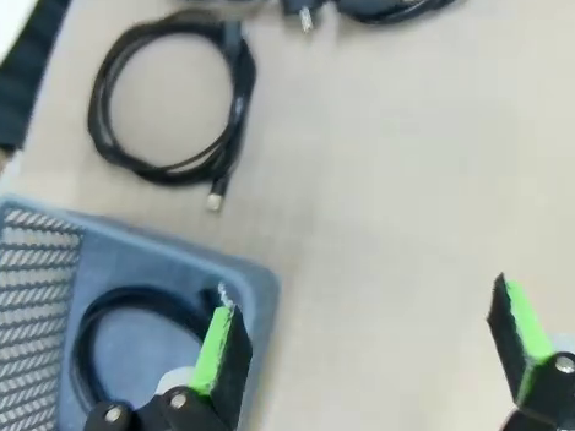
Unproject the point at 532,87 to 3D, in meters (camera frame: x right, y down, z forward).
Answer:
(0.214, -0.112, 0.338)

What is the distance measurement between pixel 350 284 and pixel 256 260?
0.082 m

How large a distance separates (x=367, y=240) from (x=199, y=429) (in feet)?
0.947

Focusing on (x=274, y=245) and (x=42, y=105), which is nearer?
(x=274, y=245)

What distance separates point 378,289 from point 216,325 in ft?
0.821

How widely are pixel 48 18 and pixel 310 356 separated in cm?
48.1

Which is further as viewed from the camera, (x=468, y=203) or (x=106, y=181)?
(x=106, y=181)

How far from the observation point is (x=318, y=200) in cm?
37.1

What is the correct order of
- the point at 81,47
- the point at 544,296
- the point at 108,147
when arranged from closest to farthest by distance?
the point at 544,296 → the point at 108,147 → the point at 81,47

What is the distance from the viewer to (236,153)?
0.378m

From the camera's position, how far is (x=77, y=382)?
1.299ft

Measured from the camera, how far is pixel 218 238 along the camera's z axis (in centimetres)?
38.7

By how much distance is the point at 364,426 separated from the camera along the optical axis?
0.357m

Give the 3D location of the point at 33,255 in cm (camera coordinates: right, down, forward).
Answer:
(-22.1, 3.6, 34.3)

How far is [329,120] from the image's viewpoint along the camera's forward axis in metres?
0.371

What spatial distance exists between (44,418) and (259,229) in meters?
0.310

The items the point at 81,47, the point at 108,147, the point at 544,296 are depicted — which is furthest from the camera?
the point at 81,47

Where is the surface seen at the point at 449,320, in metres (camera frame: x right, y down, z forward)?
(0.134, 0.088, 0.348)

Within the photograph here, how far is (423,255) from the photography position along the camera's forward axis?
35.3 cm

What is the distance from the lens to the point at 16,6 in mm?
395

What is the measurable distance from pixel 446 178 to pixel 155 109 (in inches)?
10.70

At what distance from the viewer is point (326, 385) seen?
364mm

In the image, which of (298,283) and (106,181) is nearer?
(298,283)
